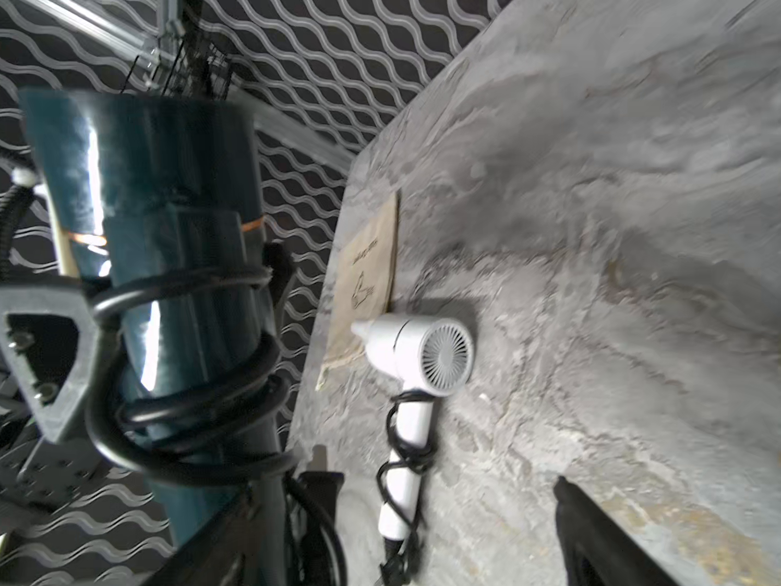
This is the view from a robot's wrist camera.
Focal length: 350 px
Query: In the direction the fingers point, how far is the white hair dryer located at (431, 353) ahead of the jaws?
Result: 20.6 cm
Query: Gripper needs to go left or right to reach the white hair dryer located at (431, 353)?
Result: right
